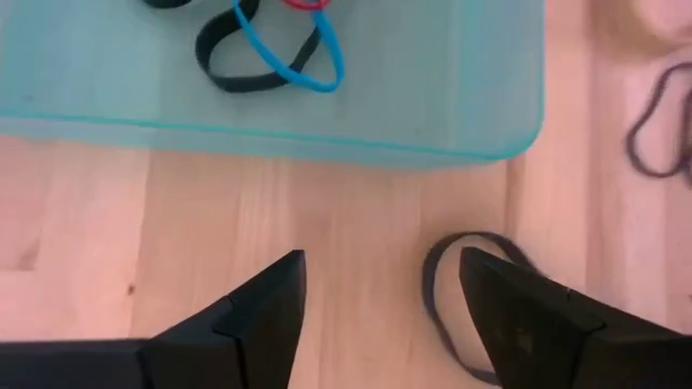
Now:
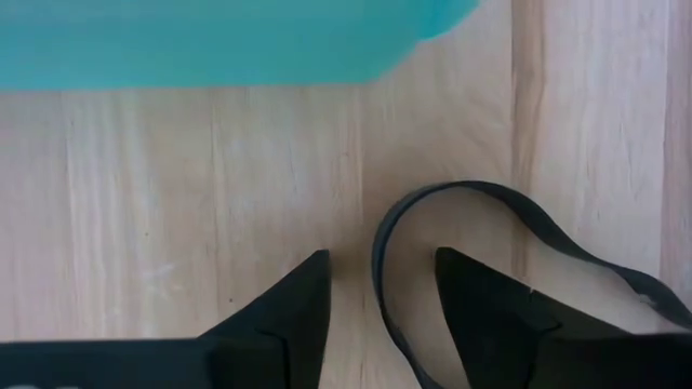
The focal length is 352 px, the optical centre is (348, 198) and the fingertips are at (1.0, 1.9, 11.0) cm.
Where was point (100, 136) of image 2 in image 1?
[263, 184]
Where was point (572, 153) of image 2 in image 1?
[538, 221]
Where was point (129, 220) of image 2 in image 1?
[274, 235]
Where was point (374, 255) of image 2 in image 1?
[424, 276]
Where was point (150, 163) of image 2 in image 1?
[293, 203]
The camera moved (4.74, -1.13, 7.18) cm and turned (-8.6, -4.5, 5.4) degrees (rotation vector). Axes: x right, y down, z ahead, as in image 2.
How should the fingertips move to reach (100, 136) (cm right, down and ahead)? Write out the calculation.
Match in image 1: (263, 184)
Lens distortion: small
With the camera's turn undone = (263, 184) rotated by (8.6, 4.5, -5.4) degrees = (287, 138)
Disparity in x = 287 − 100 = 187 px
Pixels from centre = 287 − 348 = -61 px
Depth = (focal length × move right − pixels from centre × move ahead) ÷ disparity = (352 × 4.74 − (-61) × 7.18) ÷ 187 = (1668.48 − (-437.98)) ÷ 187 = 2106.46 ÷ 187 = 11.3 cm
Right of the camera = (x − centre x) × depth ÷ focal length = (100 − 348) × 11.3 ÷ 352 = -8.0 cm
Down from the camera = (y − centre y) × depth ÷ focal length = (136 − 198) × 11.3 ÷ 352 = -2.0 cm
Offset = (right, down, depth) − fingertips = (-8.0, -2.0, 11.3) − (1.0, 1.9, 11.0) = (-9.0, -3.9, 0.3) cm
Between the fingers? no
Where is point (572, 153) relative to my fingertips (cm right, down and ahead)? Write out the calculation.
Match in image 1: (538, 221)
Lens distortion: small
With the camera's turn undone = (538, 221) rotated by (8.6, 4.5, -5.4) degrees = (575, 148)
Disparity in y = 148 − 153 = -5 px, too small to triangulate
Depth by eye ≈ 11.0 cm
Right of the camera = (x − centre x) × depth ÷ focal length = (572 − 348) × 11.0 ÷ 352 = 7.0 cm
Down from the camera = (y − centre y) × depth ÷ focal length = (153 − 198) × 11.0 ÷ 352 = -1.4 cm
Offset = (right, down, depth) − fingertips = (7.0, -1.4, 11.0) − (1.0, 1.9, 11.0) = (6.0, -3.3, 0.0) cm
Between the fingers? no
